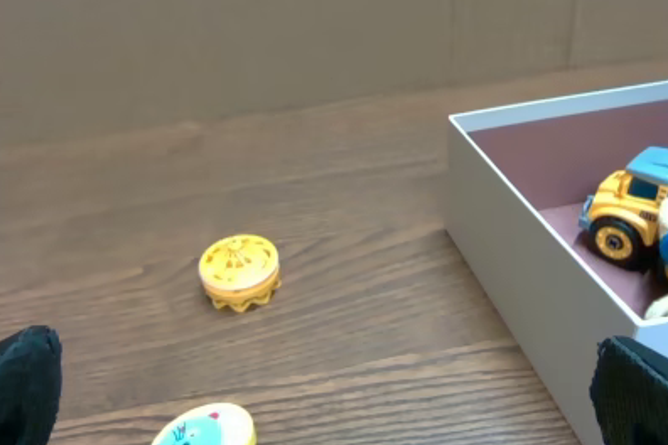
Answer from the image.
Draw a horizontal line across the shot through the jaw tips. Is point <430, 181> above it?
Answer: yes
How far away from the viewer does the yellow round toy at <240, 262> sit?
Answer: 13.7 inches
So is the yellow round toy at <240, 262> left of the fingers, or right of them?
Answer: left
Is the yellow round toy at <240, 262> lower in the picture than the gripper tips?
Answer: no
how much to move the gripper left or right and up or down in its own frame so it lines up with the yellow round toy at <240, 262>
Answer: 2.2 inches left / 5.4 inches down
